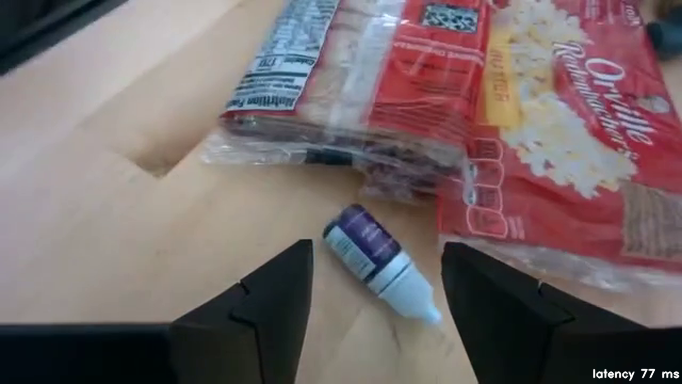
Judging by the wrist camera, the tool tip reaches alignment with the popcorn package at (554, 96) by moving up.
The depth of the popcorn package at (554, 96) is 14.4 cm.
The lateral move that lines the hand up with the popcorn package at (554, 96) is 7.9 cm right.
